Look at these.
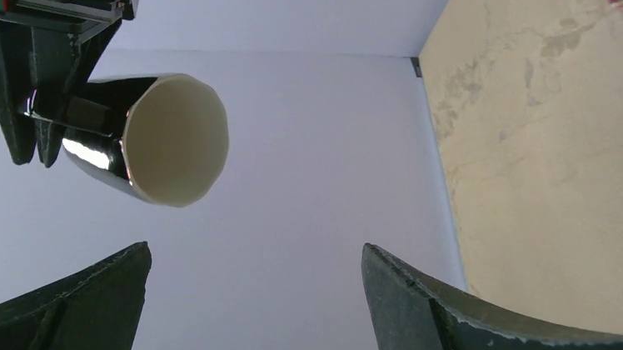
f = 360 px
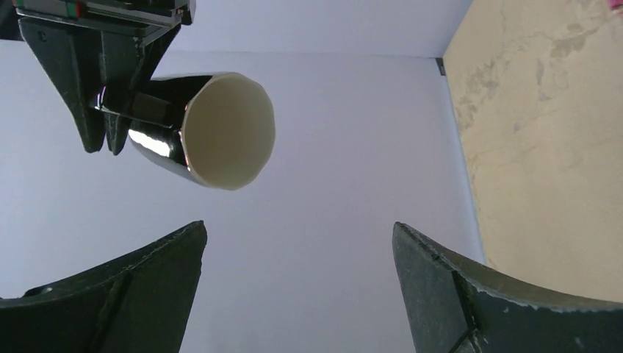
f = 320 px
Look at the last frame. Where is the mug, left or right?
Left.
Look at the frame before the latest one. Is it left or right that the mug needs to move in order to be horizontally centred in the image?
Right.
